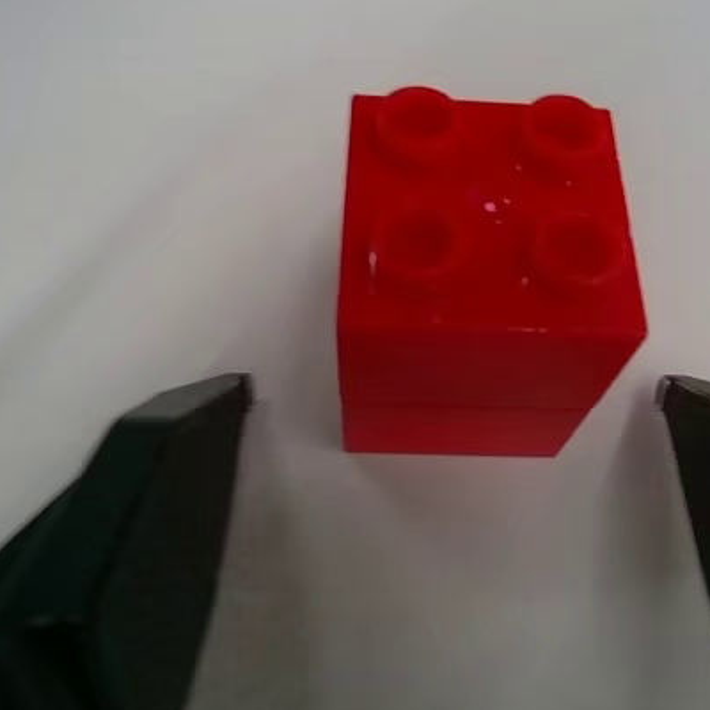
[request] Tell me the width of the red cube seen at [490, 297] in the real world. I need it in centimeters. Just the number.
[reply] 3.2
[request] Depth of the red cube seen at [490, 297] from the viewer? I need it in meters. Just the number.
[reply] 0.075
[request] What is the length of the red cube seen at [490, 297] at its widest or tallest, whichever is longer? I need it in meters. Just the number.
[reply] 0.047
